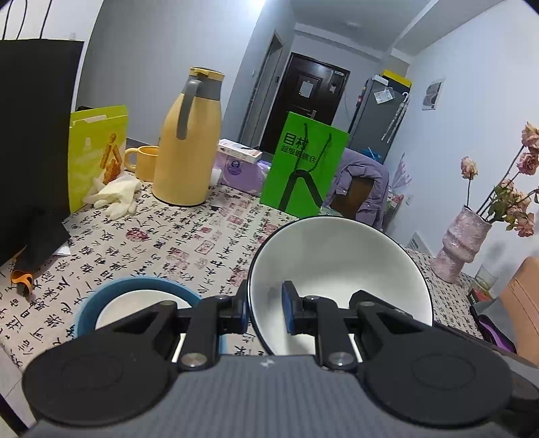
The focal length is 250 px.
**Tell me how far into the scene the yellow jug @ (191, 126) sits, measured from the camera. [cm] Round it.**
49 cm

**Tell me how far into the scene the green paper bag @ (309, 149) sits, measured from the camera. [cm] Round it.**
66 cm

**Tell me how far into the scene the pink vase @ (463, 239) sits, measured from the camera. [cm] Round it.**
62 cm

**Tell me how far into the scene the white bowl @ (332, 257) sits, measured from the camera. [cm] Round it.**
18 cm

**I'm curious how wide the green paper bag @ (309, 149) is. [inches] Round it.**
7 in

